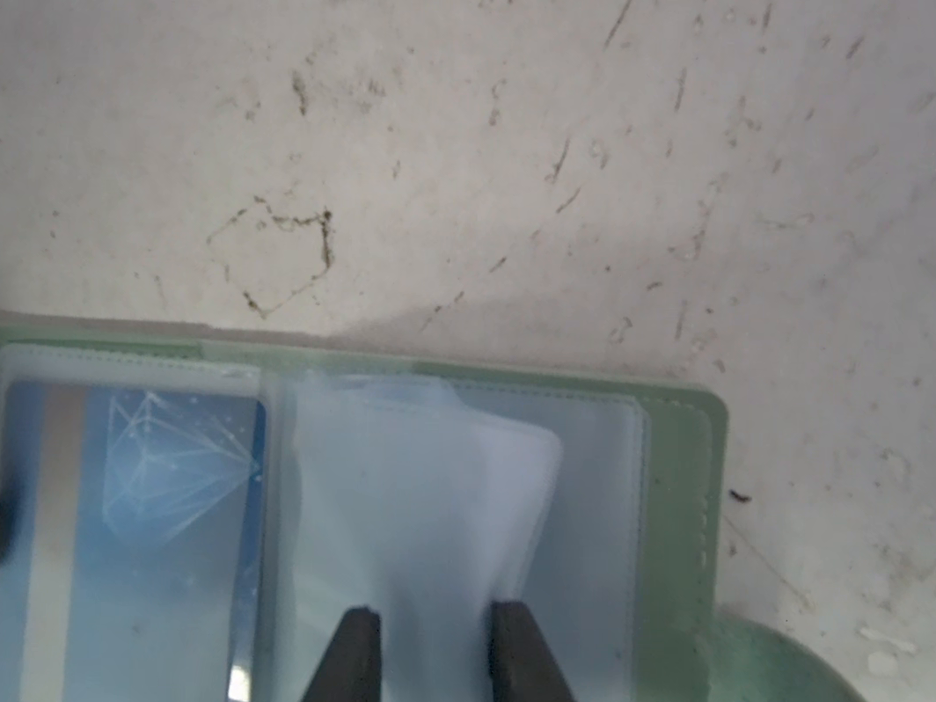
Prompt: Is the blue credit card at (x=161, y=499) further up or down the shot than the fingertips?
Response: up

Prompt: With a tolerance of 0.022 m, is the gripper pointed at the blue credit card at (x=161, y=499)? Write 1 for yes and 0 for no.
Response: 0

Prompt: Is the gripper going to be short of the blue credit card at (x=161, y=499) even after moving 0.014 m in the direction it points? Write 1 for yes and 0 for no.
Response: 1

